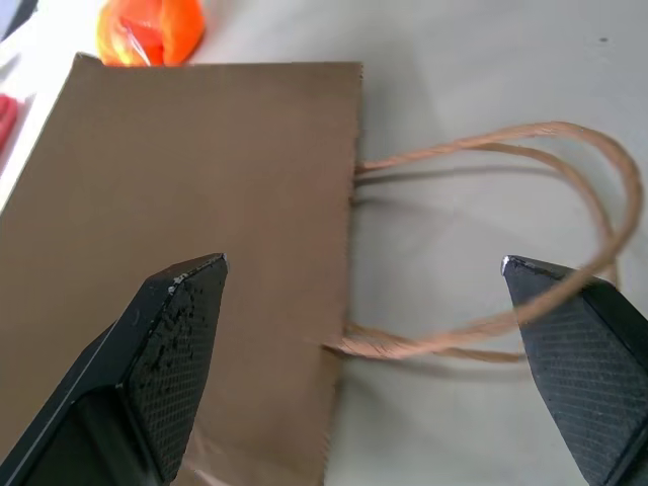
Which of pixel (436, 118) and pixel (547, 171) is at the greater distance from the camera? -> pixel (436, 118)
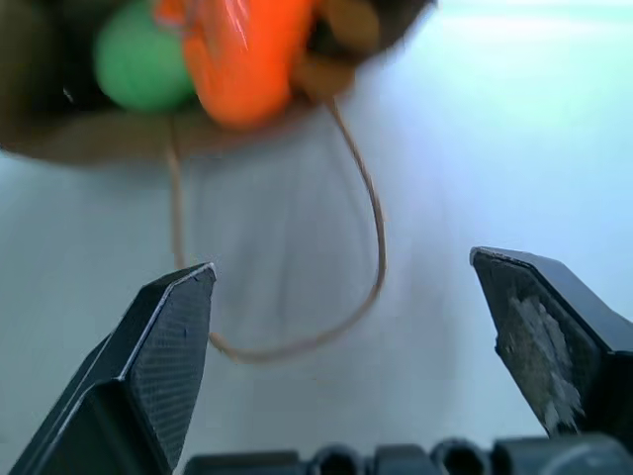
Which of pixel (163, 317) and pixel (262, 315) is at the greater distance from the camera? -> pixel (262, 315)
